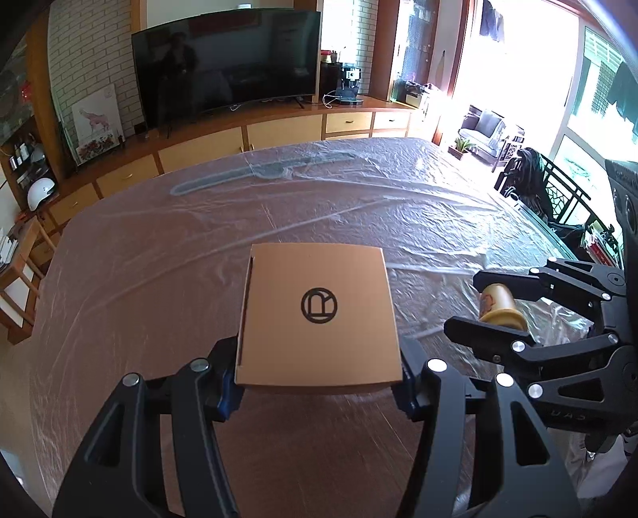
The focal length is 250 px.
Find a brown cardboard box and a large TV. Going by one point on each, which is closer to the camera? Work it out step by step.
Brown cardboard box: at (319, 315), depth ≈ 7.8 cm
Large TV: at (227, 60), depth ≈ 107.7 cm
Comparison: 7.8 < 107.7
Closer to the camera: brown cardboard box
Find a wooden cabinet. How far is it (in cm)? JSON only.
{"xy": [279, 132], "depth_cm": 145.2}
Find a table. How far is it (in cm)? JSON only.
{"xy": [199, 259], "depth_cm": 20.0}
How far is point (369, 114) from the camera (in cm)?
168.0
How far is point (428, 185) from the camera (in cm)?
30.3
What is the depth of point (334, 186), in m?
0.280
